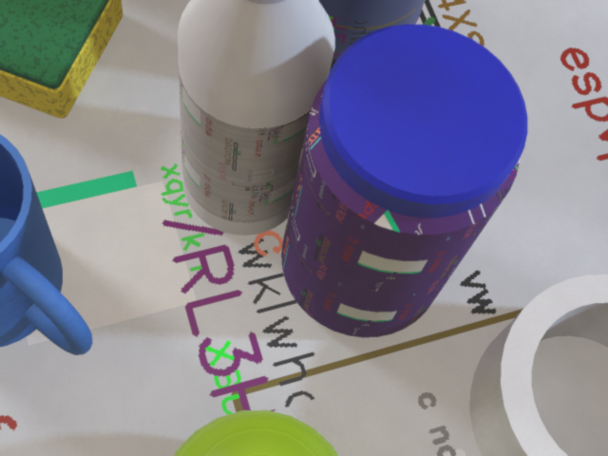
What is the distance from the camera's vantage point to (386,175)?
0.304 metres

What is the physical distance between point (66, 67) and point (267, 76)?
0.479 feet

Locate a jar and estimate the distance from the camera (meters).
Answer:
(398, 176), 0.305 meters

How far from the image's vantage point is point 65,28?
1.460ft

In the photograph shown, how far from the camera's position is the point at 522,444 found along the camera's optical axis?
1.219ft

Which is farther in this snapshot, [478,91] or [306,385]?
[306,385]

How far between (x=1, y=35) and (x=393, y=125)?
0.223m

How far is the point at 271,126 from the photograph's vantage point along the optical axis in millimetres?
355

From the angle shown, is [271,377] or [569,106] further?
[569,106]

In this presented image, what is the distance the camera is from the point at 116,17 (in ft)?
1.575

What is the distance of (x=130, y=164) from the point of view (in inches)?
18.00

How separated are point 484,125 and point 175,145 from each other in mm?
194

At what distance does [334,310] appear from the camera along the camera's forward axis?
404 millimetres

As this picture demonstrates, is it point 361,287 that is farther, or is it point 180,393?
point 180,393

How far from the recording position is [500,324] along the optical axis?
1.454ft

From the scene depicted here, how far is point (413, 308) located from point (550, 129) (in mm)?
150

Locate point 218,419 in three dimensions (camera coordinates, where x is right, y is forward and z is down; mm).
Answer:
(-33, 361, 74)

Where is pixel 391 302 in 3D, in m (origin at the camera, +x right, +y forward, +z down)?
(0.036, 0.384, 0.031)
